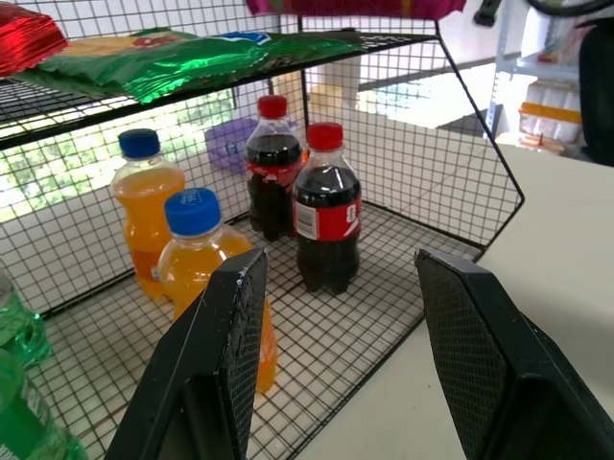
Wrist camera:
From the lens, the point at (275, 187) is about 37.6 cm away.
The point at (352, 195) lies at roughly 31.5 cm from the camera.
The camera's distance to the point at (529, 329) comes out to 6.5 cm.
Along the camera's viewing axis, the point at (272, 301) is 36.3 cm out.
